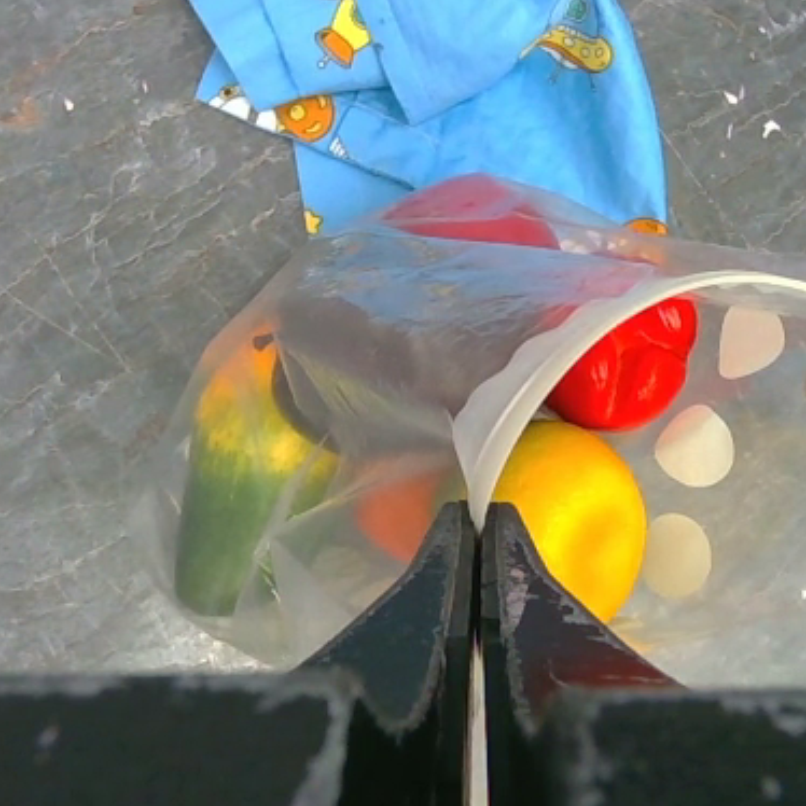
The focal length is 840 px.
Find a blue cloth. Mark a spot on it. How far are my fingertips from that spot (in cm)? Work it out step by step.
Where the fingertips would meet: pixel (478, 517), depth ≈ 14.9 cm
Blue cloth: pixel (427, 37), depth ≈ 36.1 cm
Ahead = object depth - fingertip depth = 36.1 - 14.9 = 21.2 cm
Right of the fingertips ≈ -2.5 cm
Down from the fingertips ≈ -17.9 cm
Distance = √(ahead² + right² + down²) = √(21.2² + (-2.5)² + (-17.9)²) = 27.9 cm
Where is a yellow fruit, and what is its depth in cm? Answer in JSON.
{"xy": [572, 490], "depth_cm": 26.4}
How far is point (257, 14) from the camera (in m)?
0.357
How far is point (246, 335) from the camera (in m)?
0.334
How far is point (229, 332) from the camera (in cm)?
35.4
